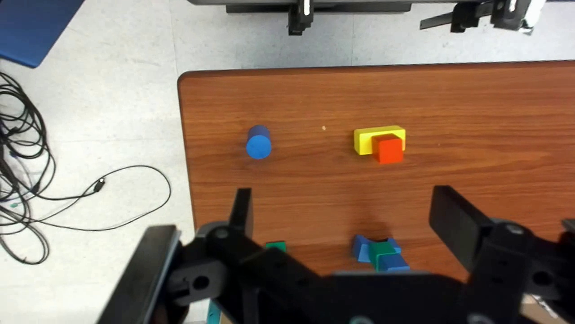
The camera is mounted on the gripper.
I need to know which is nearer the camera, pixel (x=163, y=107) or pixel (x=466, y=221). pixel (x=466, y=221)
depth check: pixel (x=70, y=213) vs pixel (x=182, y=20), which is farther pixel (x=70, y=213)
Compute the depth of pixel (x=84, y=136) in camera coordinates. 117.8 cm
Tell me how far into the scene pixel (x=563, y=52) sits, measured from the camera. 116.6 cm
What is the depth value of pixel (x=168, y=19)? 106.9 cm
